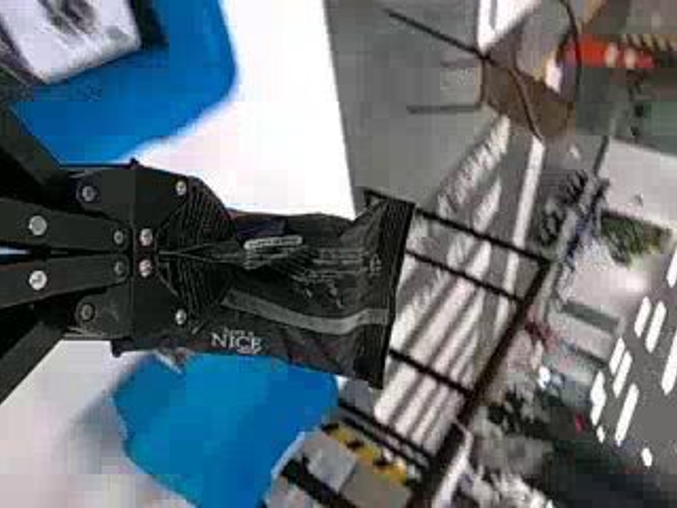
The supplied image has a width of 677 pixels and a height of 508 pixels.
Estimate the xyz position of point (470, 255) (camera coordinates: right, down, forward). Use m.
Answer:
(1.296, 0.011, 4.379)

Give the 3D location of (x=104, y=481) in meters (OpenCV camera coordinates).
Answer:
(-0.241, 0.236, 0.496)

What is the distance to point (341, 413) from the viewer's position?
2.974 m

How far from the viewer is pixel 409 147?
8.222 ft

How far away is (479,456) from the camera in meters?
1.509

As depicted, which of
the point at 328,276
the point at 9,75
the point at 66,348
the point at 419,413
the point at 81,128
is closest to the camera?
the point at 328,276

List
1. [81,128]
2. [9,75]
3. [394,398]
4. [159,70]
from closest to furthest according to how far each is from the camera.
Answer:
[9,75] → [81,128] → [159,70] → [394,398]

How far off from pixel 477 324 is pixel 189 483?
5.846m

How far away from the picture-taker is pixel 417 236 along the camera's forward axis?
3.095m

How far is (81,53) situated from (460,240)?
3.815 m

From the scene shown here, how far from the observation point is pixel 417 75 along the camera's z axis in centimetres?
226.7

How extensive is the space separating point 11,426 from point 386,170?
215.3 centimetres

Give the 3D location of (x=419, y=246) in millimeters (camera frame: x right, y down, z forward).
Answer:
(579, -52, 3194)

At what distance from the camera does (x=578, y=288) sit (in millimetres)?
8028

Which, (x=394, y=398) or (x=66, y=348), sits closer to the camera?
(x=66, y=348)

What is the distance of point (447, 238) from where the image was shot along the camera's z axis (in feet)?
11.853

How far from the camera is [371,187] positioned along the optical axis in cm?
234.6

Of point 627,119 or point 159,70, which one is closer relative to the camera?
point 159,70

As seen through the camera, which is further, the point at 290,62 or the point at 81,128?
the point at 290,62

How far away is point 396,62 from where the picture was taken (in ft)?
6.800

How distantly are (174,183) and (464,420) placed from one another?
149.2cm

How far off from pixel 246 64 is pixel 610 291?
891.1 cm

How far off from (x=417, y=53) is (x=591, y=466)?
1950 millimetres
